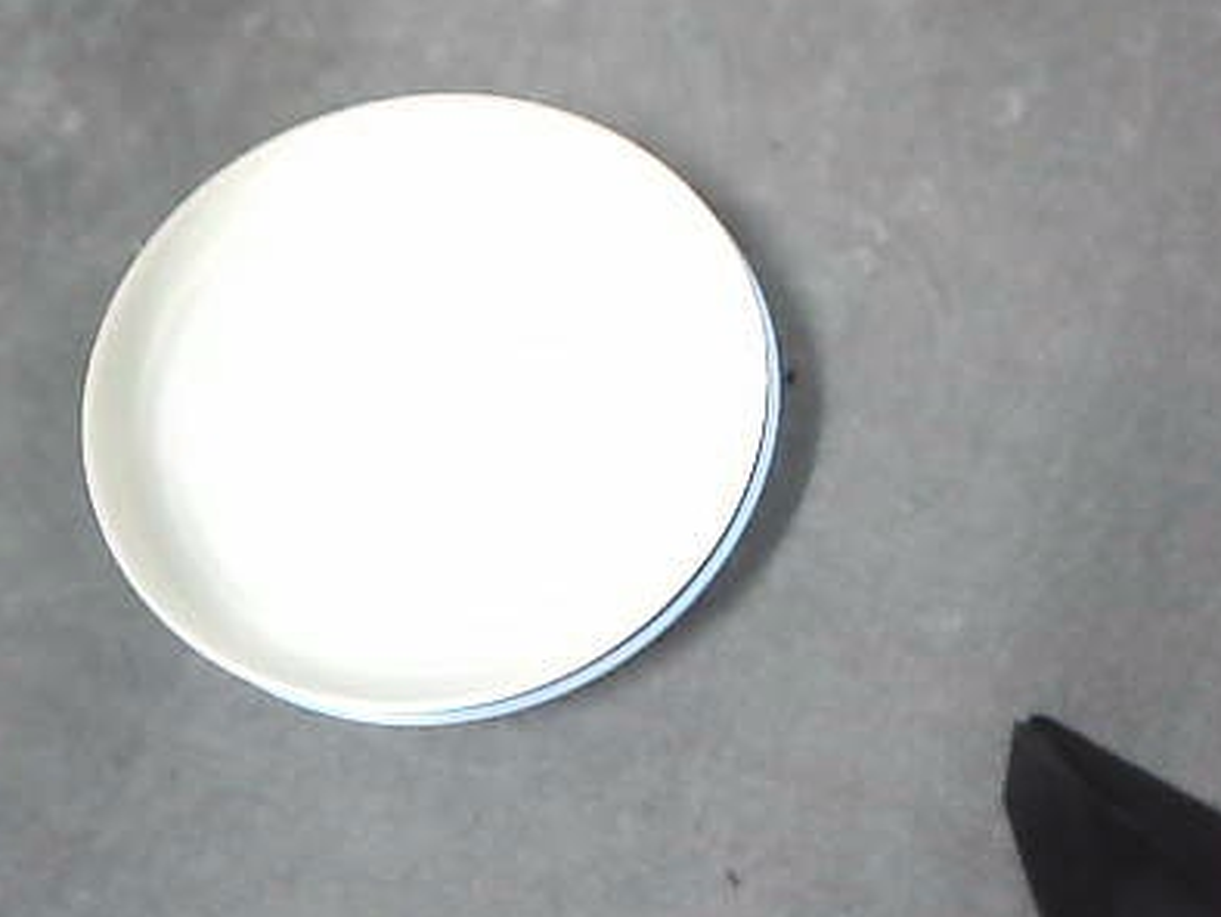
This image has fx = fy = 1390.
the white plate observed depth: 44 cm
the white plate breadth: 20 cm
